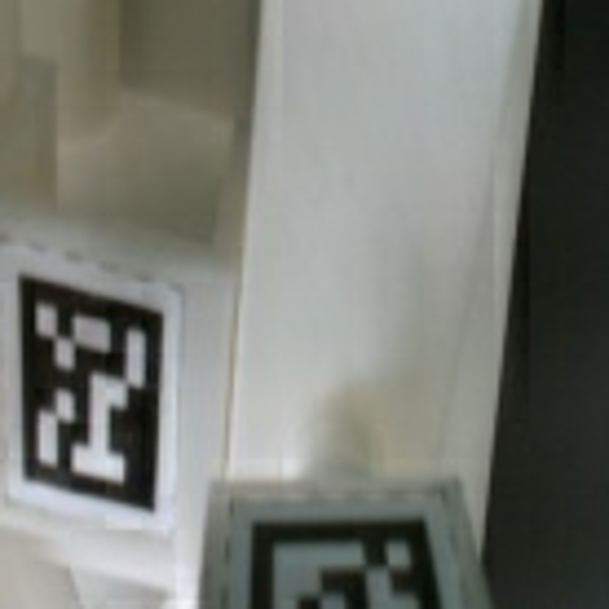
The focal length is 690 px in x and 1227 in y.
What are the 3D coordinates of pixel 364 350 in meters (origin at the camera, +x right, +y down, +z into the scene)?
(0.008, 0.004, 0.094)

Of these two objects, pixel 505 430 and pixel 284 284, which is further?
pixel 505 430

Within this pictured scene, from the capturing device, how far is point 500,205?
0.535 ft

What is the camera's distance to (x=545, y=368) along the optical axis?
8.29 inches

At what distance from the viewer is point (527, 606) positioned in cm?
23.5

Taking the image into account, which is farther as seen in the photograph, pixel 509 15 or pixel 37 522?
pixel 37 522

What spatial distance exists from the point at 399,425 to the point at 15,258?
54mm

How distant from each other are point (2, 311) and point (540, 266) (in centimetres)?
15.3

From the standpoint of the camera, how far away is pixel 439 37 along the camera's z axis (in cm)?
8.3

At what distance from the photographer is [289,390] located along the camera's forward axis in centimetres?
9.6

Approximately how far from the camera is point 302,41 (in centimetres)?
8.3

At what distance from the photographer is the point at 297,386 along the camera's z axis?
9.6 cm

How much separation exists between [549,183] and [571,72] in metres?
0.02

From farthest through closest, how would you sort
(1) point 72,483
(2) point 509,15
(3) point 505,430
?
(3) point 505,430 → (1) point 72,483 → (2) point 509,15

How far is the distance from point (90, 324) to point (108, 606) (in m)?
0.10

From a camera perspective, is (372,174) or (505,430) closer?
(372,174)

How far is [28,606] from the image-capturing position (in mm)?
120

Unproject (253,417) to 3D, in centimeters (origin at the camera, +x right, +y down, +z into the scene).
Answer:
(-0.7, 0.9, 9.7)

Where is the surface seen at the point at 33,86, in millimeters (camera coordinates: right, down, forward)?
(-45, -20, 115)

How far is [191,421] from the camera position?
3.91 inches

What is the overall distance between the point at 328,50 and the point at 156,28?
4.18 inches

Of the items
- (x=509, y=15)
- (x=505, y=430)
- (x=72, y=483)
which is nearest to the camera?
(x=509, y=15)
